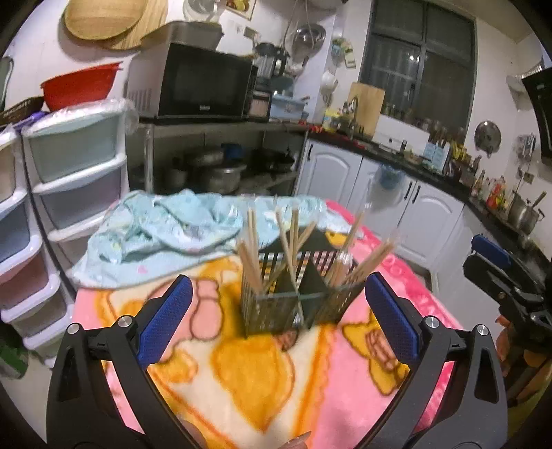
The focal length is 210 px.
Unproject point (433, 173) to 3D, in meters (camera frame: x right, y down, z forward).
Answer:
(1.245, -0.370, 1.315)

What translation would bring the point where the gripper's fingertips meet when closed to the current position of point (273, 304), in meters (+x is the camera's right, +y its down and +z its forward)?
(-0.003, 0.074, 0.131)

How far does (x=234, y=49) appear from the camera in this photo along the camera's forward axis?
0.976 metres

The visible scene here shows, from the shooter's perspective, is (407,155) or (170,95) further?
(407,155)

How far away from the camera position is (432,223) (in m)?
1.194

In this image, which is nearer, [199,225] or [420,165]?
[199,225]

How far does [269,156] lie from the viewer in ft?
4.738

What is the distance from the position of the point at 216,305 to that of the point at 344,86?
6.731ft

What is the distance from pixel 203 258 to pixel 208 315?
13.3 cm

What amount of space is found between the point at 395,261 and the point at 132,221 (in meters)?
0.700

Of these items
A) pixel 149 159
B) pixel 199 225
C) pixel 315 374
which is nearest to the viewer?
pixel 315 374

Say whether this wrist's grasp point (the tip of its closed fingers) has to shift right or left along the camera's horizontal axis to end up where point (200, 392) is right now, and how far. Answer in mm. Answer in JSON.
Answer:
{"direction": "left", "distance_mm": 100}

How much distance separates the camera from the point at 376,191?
4.430ft

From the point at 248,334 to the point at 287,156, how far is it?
1.404 meters

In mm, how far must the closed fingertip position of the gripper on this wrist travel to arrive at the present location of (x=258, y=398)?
220

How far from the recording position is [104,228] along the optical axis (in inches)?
15.17

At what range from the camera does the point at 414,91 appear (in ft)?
4.600

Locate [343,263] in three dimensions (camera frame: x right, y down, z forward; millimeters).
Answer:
(76, 49, 227)

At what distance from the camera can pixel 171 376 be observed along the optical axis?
0.681ft

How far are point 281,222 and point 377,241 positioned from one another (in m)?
0.480

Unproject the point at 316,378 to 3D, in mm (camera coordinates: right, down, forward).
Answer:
(60, 235, 248)

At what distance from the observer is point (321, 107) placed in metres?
1.698

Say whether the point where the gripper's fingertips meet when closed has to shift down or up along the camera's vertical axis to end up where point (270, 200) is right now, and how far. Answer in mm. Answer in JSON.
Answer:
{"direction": "up", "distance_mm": 99}

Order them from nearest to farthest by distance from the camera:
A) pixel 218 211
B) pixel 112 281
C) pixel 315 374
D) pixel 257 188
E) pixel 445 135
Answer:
pixel 315 374
pixel 112 281
pixel 218 211
pixel 257 188
pixel 445 135

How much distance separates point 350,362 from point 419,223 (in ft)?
4.382

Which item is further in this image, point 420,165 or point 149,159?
point 420,165

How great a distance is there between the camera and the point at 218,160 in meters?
0.976
